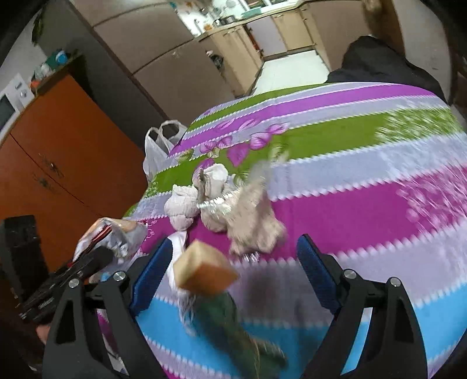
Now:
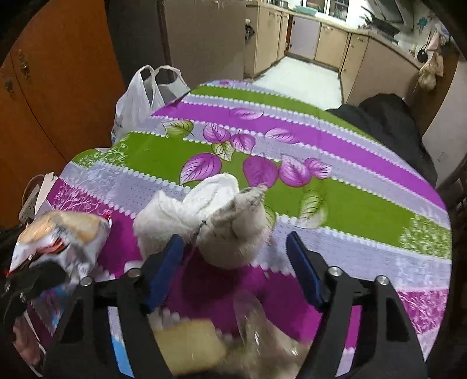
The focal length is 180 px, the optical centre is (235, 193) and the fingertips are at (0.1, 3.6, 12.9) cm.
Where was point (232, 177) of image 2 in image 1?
[219, 164]
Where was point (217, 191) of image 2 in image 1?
[212, 175]
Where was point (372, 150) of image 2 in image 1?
[327, 92]
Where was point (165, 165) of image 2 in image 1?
[182, 179]
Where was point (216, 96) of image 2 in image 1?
[203, 125]
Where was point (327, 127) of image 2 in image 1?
[283, 99]
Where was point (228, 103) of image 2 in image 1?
[212, 124]
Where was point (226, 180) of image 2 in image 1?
[216, 167]
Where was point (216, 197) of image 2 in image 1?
[212, 178]
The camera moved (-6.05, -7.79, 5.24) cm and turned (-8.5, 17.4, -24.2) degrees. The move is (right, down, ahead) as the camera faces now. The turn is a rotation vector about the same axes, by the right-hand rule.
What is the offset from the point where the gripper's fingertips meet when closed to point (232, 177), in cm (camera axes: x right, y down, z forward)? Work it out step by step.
Same point in image 1: (219, 164)
Lens distortion: small
Without the rotation = (219, 164) rotated by (8.5, -17.4, 24.2) degrees = (182, 117)
Disparity in y = 117 - 177 = -60 px
Pixels from centre = 117 - 193 = -76 px
Depth = (focal length × move down - pixels from centre × move ahead) / disparity = (180 × (-7.79) - (-76) × 5.24) / (-60) = (-1402.2 - (-398.24)) / (-60) = -1003.96 / (-60) = 16.7 cm
Right of the camera = (x - centre x) × depth / focal length = (232 - 235) × 16.7 / 180 = -0.3 cm
Down from the camera = (y - centre y) × depth / focal length = (177 - 193) × 16.7 / 180 = -1.5 cm
Offset = (right, down, depth) - fingertips = (-0.3, -1.5, 16.7) - (0.1, 3.6, 12.9) = (-0.4, -5.1, 3.8) cm
Between the fingers? no
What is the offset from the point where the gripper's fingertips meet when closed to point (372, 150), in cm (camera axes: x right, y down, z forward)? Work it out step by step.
Same point in image 1: (327, 92)
Lens distortion: too large to triangulate
Depth by eye ≈ 20.4 cm
Right of the camera ≈ 20.3 cm
Down from the camera ≈ -6.4 cm
Offset = (right, down, depth) - fingertips = (20.3, -6.4, 20.4) - (0.1, 3.6, 12.9) = (20.2, -10.0, 7.5) cm
Between the fingers? no
